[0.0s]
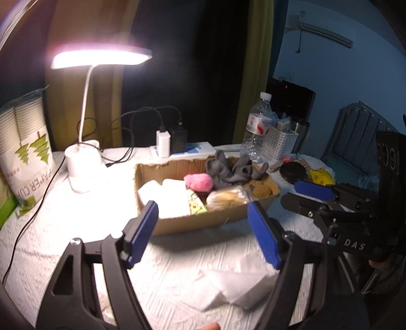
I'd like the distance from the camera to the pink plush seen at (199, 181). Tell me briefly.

Roughly 11.0 inches from the viewpoint.

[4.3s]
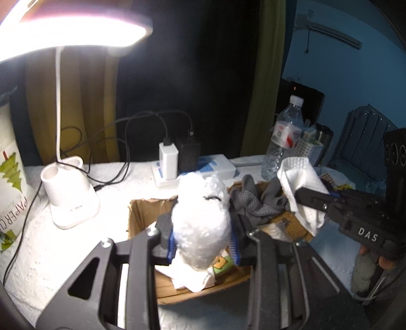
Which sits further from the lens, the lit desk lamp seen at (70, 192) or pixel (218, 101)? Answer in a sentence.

Pixel (218, 101) is deeper.

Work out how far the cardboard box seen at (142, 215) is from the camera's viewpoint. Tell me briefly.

Close to 7.7 inches.

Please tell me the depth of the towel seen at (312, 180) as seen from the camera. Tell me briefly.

Roughly 5.4 inches.

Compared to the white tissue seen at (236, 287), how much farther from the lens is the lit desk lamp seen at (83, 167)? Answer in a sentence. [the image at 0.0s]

It's 5.1 inches farther away.

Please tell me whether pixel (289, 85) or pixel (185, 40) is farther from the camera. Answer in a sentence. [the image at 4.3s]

Pixel (289, 85) is farther.

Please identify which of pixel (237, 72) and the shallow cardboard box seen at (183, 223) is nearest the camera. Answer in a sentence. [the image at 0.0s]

The shallow cardboard box seen at (183, 223) is nearer the lens.

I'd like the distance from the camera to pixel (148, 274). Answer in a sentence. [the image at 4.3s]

Its depth is about 2.0 inches.

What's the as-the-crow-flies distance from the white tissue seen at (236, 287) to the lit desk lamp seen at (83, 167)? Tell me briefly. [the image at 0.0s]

Approximately 14.6 inches.

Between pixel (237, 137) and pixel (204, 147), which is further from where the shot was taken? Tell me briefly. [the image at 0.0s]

pixel (237, 137)

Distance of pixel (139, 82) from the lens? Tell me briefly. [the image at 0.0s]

24.2 inches from the camera.

